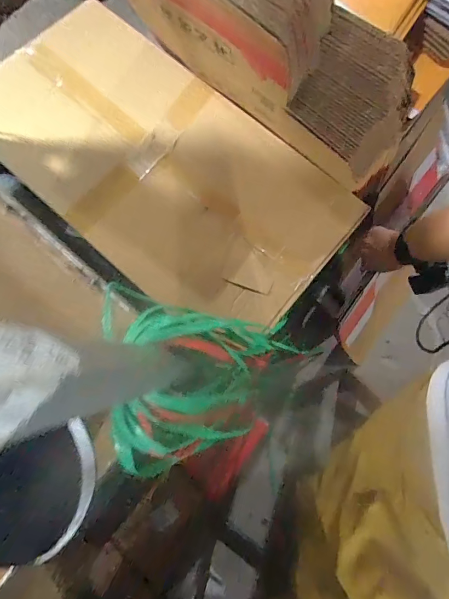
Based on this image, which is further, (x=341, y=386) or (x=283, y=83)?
(x=341, y=386)

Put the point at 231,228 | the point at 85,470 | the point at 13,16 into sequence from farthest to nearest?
the point at 13,16 → the point at 231,228 → the point at 85,470

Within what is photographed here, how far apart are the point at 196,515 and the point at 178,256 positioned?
2.264ft

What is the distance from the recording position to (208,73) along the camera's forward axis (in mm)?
503

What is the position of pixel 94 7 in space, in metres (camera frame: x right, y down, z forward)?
(-0.226, -0.518, 0.611)

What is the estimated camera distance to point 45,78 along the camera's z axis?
0.599 metres

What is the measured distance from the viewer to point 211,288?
0.497 meters

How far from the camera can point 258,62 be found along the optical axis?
1.234 ft

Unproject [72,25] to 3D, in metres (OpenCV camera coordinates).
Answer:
(-0.265, -0.488, 0.620)

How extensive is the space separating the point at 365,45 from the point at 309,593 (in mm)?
589

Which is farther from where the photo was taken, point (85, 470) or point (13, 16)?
point (13, 16)

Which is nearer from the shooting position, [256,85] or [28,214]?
[28,214]

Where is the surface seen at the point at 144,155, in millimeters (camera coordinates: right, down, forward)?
(-121, -230, 558)

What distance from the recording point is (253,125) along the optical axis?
0.529 m

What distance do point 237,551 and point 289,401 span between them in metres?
0.355

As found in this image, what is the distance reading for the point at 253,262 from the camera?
1.685ft

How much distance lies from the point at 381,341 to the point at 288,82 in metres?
0.763

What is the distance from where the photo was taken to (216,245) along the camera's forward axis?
525mm

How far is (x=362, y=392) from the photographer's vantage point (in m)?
0.868

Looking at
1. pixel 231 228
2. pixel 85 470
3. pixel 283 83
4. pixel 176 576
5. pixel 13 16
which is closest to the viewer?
pixel 85 470

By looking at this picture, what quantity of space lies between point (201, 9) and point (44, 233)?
0.293 m

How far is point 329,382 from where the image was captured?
0.890 metres

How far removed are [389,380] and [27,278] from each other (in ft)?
3.092
